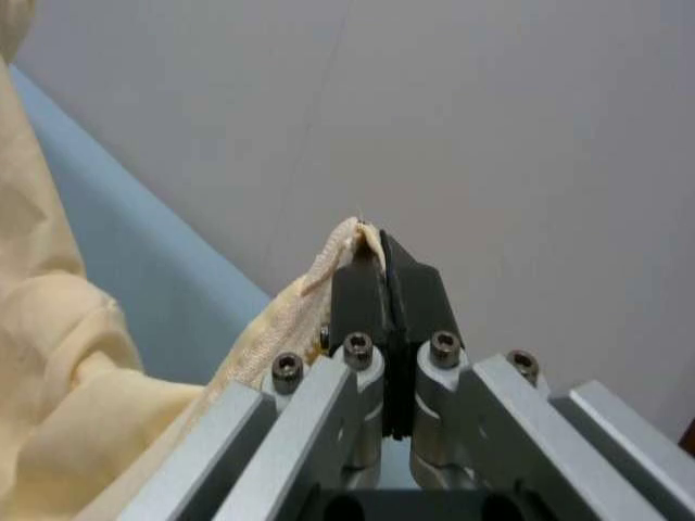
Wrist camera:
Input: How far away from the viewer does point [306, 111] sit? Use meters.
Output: 0.738 meters, roughly.
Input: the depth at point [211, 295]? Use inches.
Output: It's 27.2 inches away.
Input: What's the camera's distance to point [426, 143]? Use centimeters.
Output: Roughly 64.5 centimeters.
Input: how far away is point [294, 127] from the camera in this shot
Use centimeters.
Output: Approximately 75.2 centimeters.
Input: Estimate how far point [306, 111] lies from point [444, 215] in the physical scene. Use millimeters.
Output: That's roughly 327 millimeters.
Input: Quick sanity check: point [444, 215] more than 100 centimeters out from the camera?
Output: No.
